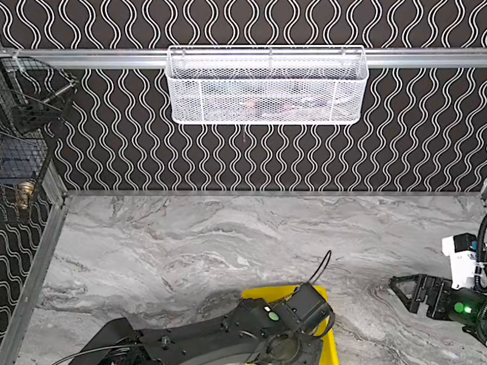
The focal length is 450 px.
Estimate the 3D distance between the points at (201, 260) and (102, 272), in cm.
23.7
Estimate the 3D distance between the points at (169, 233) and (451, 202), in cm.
75.7
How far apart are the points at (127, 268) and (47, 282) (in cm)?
18.6
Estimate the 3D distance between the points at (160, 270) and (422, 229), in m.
0.668
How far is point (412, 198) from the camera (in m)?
1.225
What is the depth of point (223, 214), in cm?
119.7
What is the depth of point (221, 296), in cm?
102.9
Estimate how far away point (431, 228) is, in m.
1.167
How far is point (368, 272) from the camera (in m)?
1.072
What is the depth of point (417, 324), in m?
0.985
